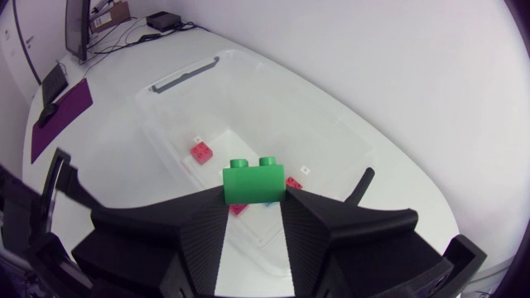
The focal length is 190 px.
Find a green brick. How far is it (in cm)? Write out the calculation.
Pixel: (254, 179)
Endpoints: (222, 183), (285, 179)
Span in pixels = √((285 - 222)² + (183 - 179)²) = 63 px
Real span ≈ 3.3 cm
Distance = focal length · real span / span in pixels = 190 · 3.3 / 63 = 10.0 cm
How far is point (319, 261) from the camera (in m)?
0.04
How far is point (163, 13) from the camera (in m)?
0.78
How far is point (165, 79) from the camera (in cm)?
23.7
